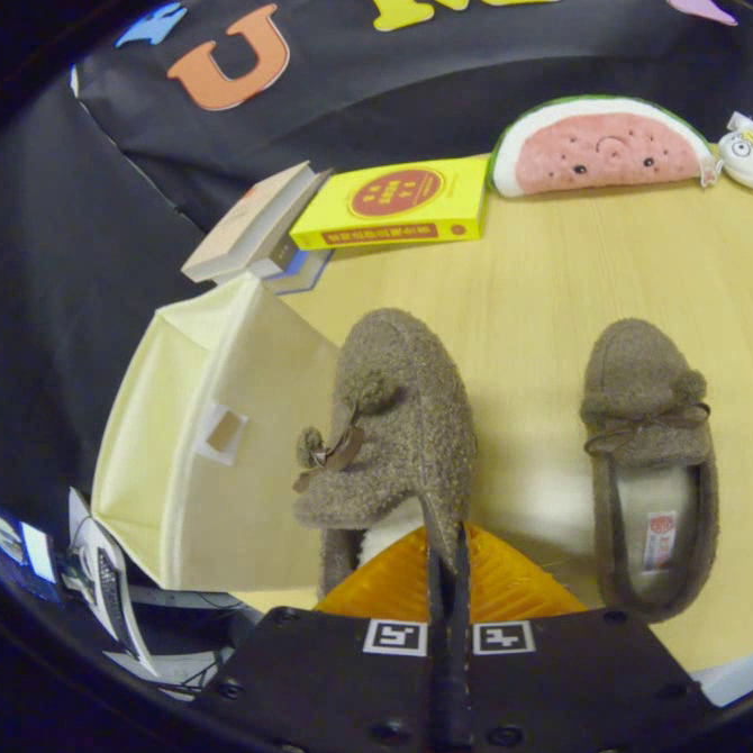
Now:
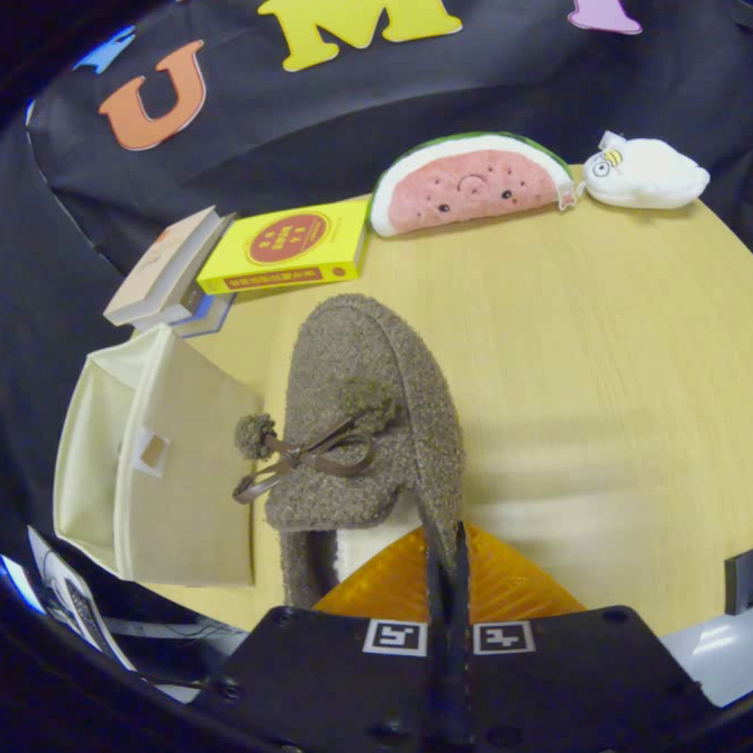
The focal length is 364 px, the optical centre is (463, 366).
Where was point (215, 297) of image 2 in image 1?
[309, 253]
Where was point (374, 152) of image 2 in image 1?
[484, 115]
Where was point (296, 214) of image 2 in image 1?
[404, 169]
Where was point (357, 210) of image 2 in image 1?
[477, 167]
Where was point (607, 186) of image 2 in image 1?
[749, 166]
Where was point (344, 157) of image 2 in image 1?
[449, 120]
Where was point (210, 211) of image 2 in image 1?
[303, 167]
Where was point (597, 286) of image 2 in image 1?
[746, 272]
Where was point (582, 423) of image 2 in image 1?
[740, 426]
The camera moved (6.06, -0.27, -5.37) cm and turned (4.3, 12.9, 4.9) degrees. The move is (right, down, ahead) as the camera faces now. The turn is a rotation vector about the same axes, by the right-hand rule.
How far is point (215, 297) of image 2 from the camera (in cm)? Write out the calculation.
Match in image 1: (309, 253)
Lens distortion: too large to triangulate
Depth ≈ 47.4 cm
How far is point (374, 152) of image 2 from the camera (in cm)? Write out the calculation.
Match in image 1: (484, 115)
Lens distortion: too large to triangulate
Depth ≈ 63.1 cm
